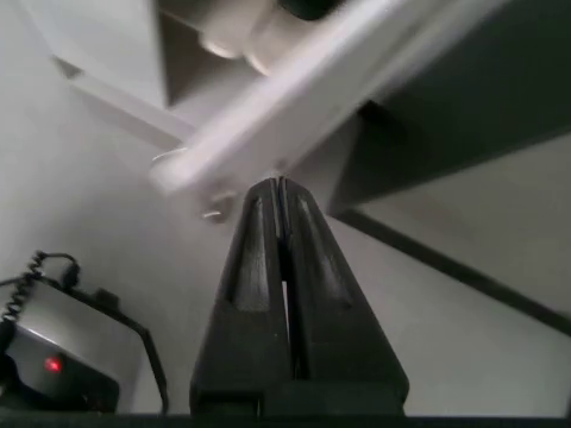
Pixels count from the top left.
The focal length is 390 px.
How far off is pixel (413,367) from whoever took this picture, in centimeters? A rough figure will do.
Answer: 107 centimeters.
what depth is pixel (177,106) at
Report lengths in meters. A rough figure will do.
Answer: 0.78 meters.
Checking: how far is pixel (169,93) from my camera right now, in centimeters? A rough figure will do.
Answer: 76 centimeters.
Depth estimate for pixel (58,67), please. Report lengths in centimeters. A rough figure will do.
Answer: 88 centimeters.
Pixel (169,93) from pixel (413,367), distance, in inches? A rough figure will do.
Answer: 36 inches.
